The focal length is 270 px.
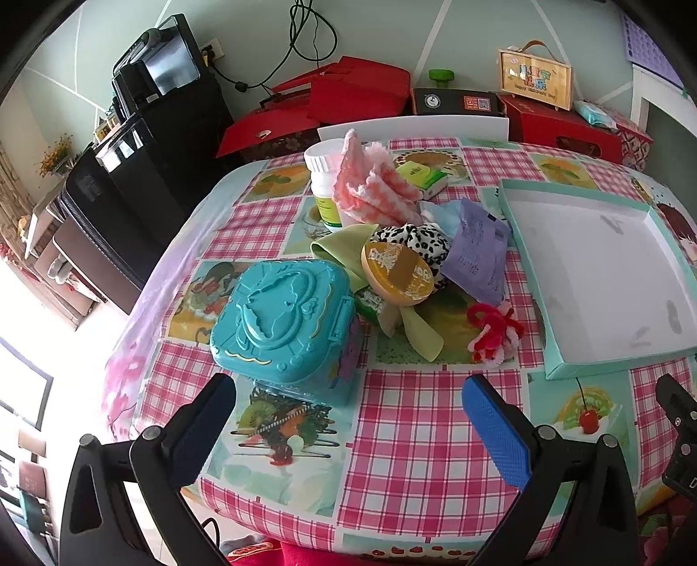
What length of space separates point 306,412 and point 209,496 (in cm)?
11.6

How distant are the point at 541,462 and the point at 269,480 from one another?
0.583 ft

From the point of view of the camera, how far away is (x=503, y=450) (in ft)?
0.216

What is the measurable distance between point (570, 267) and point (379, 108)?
17.44 inches

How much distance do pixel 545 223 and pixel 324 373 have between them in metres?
0.284

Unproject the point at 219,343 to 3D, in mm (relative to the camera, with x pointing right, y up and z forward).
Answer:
(-74, -25, 140)

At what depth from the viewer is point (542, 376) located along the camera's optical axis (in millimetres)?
155

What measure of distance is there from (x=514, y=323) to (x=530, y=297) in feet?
0.167

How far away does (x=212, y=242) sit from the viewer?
1.135ft

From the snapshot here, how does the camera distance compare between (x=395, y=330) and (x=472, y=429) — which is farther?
(x=395, y=330)

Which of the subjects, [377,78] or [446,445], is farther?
[377,78]

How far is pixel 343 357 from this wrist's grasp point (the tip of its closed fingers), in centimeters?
2.5

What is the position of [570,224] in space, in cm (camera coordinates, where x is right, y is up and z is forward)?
(26.3, 8.9, 22.3)

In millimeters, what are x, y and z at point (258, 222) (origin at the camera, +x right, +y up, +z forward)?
(-126, 108, 352)

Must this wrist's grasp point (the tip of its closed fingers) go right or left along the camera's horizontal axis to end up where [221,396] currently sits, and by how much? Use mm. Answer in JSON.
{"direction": "left", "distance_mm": 48}

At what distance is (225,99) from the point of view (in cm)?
64.8

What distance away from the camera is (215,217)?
394 mm

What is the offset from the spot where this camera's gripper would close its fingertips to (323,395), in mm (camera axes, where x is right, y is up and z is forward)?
(-14, -23, 22)

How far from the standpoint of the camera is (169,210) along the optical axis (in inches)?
26.31

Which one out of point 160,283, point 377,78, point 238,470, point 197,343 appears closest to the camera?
point 238,470

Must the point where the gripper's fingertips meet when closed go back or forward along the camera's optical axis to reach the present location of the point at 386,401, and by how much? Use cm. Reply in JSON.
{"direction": "forward", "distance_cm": 5.1}

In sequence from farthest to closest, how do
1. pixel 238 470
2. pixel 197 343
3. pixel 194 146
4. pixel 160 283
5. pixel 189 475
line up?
pixel 194 146 → pixel 160 283 → pixel 197 343 → pixel 238 470 → pixel 189 475

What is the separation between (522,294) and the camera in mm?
198

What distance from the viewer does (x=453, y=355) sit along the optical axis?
7.40 inches

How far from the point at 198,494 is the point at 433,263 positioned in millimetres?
274

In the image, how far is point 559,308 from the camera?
0.579 ft

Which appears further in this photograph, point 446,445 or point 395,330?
point 395,330
